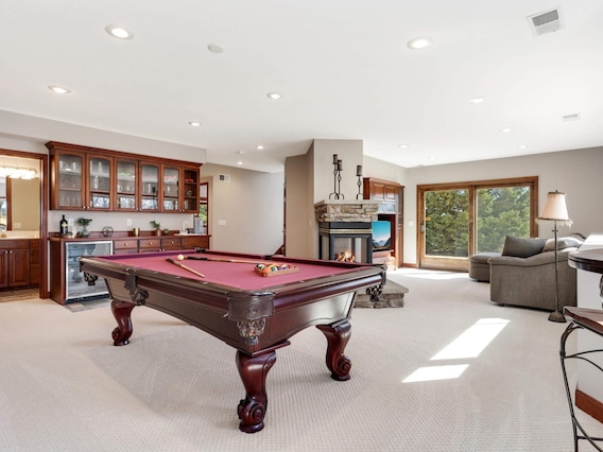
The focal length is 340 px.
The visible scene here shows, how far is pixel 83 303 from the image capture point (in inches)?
177

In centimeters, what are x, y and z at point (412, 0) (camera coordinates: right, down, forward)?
(69, -140, 213)

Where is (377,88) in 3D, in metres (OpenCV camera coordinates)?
(0.77, -1.40, 3.49)

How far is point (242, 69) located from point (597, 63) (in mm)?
3097

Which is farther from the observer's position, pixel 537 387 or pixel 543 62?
pixel 543 62

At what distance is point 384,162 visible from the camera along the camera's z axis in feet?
24.9

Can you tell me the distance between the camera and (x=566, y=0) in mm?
2147

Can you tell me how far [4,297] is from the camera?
4759 mm

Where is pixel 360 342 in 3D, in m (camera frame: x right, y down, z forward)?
(0.54, 1.06, 3.13)

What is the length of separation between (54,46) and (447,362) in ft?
12.9

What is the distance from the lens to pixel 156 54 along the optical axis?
2780 mm

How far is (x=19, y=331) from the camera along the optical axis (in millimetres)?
3324

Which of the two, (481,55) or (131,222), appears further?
(131,222)

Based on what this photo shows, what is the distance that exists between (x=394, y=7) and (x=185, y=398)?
9.20ft

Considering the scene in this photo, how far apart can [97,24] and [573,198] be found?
7.79 metres

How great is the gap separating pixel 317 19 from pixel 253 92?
142 cm

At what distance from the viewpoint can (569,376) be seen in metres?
2.40

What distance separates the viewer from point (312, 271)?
234 cm

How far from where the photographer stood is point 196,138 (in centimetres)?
552

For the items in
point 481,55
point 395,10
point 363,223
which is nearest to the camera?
point 395,10

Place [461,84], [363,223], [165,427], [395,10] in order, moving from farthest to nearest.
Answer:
[363,223], [461,84], [395,10], [165,427]

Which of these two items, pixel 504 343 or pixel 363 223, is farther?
pixel 363 223

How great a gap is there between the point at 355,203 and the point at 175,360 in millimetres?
3467
